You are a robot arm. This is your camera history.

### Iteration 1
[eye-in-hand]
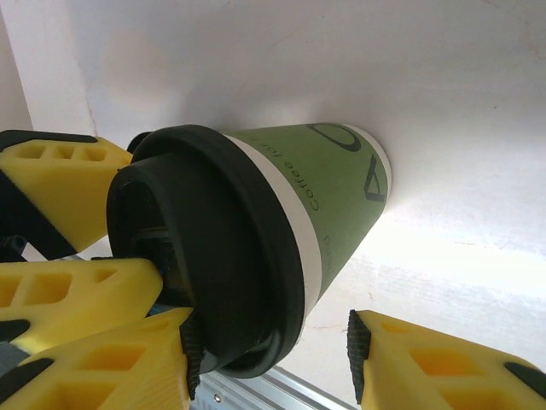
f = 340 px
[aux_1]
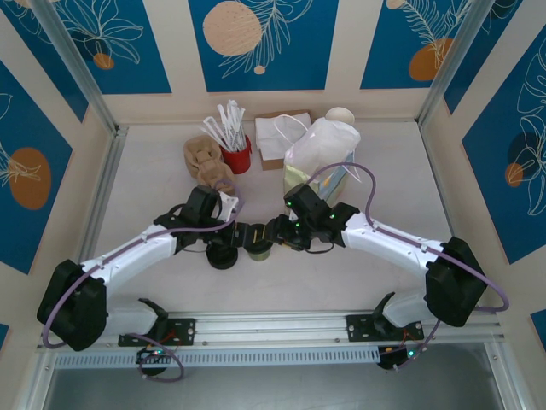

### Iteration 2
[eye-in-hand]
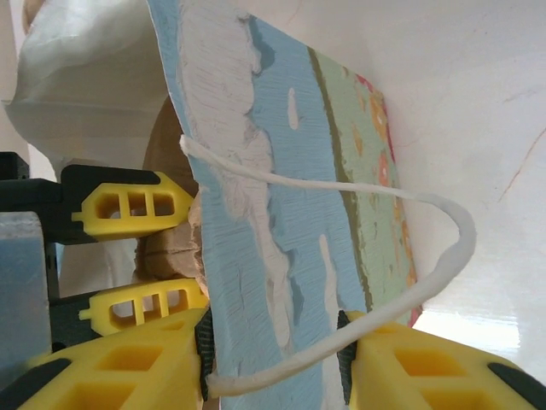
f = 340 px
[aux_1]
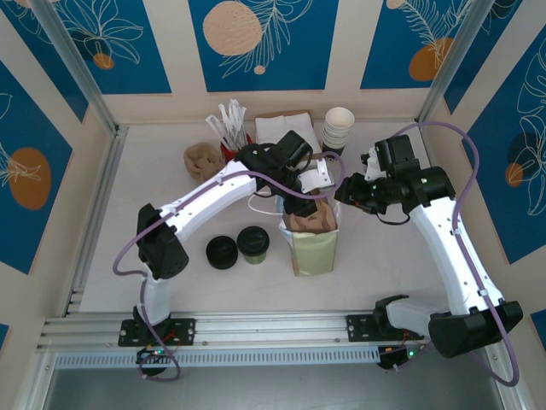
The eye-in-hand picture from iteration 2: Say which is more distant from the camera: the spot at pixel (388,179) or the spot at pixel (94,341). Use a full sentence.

Between the spot at pixel (94,341) and the spot at pixel (388,179), the one that lies farther from the camera is the spot at pixel (388,179).

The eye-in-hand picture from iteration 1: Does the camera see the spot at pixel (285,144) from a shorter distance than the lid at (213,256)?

no

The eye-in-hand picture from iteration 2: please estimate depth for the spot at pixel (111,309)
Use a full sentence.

The range from the camera to the spot at pixel (111,309) is 0.127 m.

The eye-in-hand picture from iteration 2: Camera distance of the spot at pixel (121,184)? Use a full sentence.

The estimated depth of the spot at pixel (121,184) from the camera is 0.137 m.

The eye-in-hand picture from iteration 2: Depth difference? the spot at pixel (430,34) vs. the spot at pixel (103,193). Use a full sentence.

Seen from the camera, the spot at pixel (430,34) lies further off than the spot at pixel (103,193) by about 0.153 m.

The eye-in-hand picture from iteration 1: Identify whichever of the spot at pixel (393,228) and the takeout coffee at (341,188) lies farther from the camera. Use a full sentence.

From the camera's viewpoint, the farther of the spot at pixel (393,228) and the takeout coffee at (341,188) is the spot at pixel (393,228).

